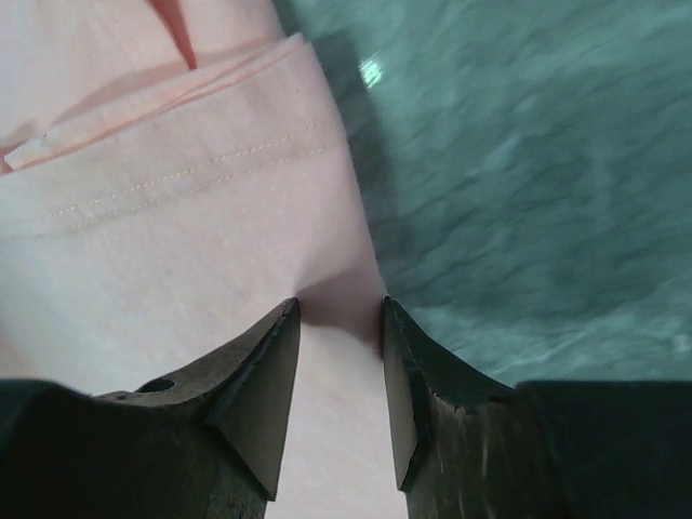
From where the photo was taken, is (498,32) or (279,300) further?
(279,300)

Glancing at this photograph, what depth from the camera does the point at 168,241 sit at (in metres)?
0.175

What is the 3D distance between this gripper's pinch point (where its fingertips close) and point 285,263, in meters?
0.030

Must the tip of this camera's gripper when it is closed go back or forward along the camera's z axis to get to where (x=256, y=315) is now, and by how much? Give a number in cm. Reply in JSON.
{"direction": "forward", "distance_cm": 3.2}

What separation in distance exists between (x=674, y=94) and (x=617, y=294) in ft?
0.195

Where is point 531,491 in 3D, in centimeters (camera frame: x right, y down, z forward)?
(1.4, 1.8, 3.3)

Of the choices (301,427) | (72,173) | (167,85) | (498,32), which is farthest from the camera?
(301,427)

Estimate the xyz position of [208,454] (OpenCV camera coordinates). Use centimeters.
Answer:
(-2.2, 2.9, 6.2)

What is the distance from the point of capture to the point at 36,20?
14.8cm

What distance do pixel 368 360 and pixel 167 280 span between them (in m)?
0.094

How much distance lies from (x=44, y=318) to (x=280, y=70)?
184mm

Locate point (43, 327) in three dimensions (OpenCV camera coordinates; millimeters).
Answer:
(-163, 37, 220)

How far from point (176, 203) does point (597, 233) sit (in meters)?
0.148

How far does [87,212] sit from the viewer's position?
0.176 m

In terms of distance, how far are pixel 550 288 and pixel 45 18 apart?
0.646ft

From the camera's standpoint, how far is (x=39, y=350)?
0.231m

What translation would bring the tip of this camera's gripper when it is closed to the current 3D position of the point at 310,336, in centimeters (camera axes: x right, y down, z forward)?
(-1.3, 1.4, 2.6)

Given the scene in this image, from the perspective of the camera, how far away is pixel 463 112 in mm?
124

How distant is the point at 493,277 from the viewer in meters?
0.143

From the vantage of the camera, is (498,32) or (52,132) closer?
(498,32)

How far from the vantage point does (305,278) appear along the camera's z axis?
164 millimetres

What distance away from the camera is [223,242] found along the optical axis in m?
0.168

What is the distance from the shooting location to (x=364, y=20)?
0.121 m

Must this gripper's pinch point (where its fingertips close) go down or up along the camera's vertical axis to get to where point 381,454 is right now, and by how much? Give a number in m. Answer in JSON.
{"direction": "down", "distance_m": 0.073}

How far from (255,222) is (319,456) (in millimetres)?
119

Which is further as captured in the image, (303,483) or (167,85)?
(303,483)

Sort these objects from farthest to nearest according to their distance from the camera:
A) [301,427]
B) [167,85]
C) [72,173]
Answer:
[301,427]
[72,173]
[167,85]
